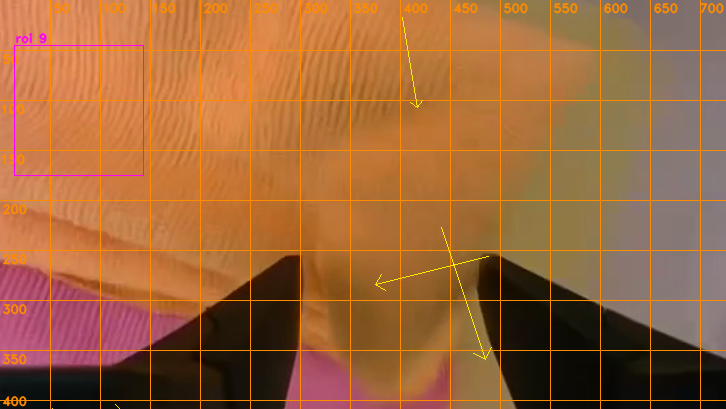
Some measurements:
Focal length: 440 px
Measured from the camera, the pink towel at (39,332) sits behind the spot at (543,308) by 0.06m.
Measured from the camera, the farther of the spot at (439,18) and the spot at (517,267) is the spot at (439,18).
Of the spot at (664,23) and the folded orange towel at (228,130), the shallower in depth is the folded orange towel at (228,130).
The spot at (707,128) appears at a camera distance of 0.17m.
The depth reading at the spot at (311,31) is 0.12m.
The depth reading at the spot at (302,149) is 0.13m.
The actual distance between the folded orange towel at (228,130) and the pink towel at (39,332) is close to 0.09m.
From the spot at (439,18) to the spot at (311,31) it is 0.04m.
